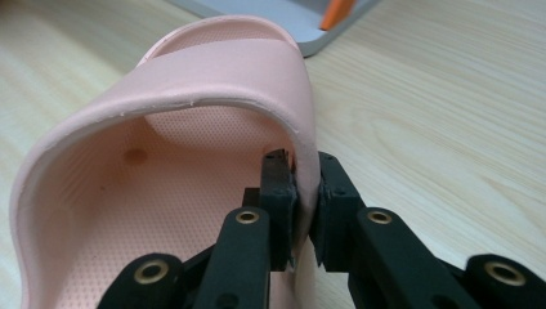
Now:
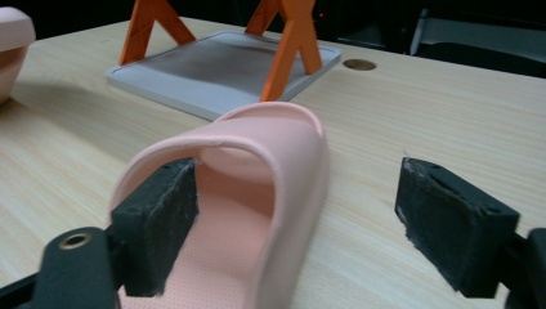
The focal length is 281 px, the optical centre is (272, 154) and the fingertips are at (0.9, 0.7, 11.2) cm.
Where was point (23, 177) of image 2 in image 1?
[26, 99]
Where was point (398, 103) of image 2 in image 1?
[495, 40]
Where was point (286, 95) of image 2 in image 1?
[353, 16]
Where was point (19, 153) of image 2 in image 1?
[18, 66]
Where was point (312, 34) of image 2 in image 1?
out of view
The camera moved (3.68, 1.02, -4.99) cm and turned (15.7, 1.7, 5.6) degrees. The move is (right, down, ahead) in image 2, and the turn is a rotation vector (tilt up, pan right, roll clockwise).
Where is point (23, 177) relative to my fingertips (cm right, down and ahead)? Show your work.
In image 1: (26, 99)
Lens distortion: small
Corrected for the turn = (26, 99) rotated by (-15.7, -1.7, -5.6) degrees = (11, 201)
Shift in y = 201 - 177 = 24 px
Pixels from centre = 201 - 154 = 47 px
Depth = (focal length * move down - pixels from centre * move ahead) / shift = (281 * 1.02 - 47 * (-4.99)) / 24 = (286.62 - (-234.53)) / 24 = 521.15 / 24 = 21.7 cm
Right of the camera ~ -19.4 cm
Down from the camera ~ 1.8 cm
From the fingertips = (right, down, depth) - fingertips = (-19.4, 1.8, 21.7) - (0.9, 0.7, 11.2) = (-20.3, 1.1, 10.5) cm
Is that point where the fingertips would close? no
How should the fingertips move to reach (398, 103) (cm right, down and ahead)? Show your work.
In image 1: (495, 40)
Lens distortion: small
Corrected for the turn = (495, 40) rotated by (-15.7, -1.7, -5.6) degrees = (458, 106)
Shift in x = 458 - 398 = 60 px
Pixels from centre = 458 - 272 = 186 px
Depth = (focal length * move right - pixels from centre * move ahead) / shift = (281 * 3.68 - 186 * (-4.99)) / 60 = (1034.08 - (-928.14)) / 60 = 1962.22 / 60 = 32.7 cm
Right of the camera = (x - centre x) * depth / focal length = (398 - 272) * 32.7 / 281 = 14.7 cm
Down from the camera = (y - centre y) * depth / focal length = (103 - 154) * 32.7 / 281 = -5.9 cm
From the fingertips = (right, down, depth) - fingertips = (14.7, -5.9, 32.7) - (0.9, 0.7, 11.2) = (13.8, -6.6, 21.5) cm
Is that point where the fingertips would close? no
